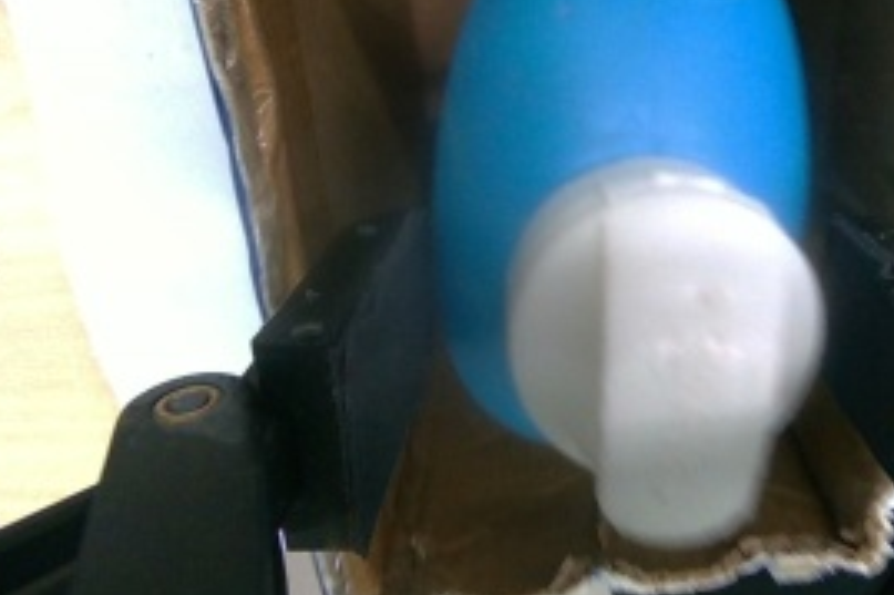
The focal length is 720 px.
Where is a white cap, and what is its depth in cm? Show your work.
Position in the image: (666, 324)
Edge pixels: (595, 471), (723, 182)
Apparent span = sqrt((723 - 595)**2 + (471 - 182)**2) = 316 px
Actual span ~ 2.6 cm
Depth = focal length * actual span / apparent span = 720 * 2.6 / 316 = 5.9 cm
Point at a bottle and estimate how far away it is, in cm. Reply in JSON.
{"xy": [633, 294], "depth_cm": 5.7}
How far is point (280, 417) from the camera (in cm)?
6.9
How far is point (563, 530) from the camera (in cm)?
12.3
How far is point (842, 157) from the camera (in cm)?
10.7
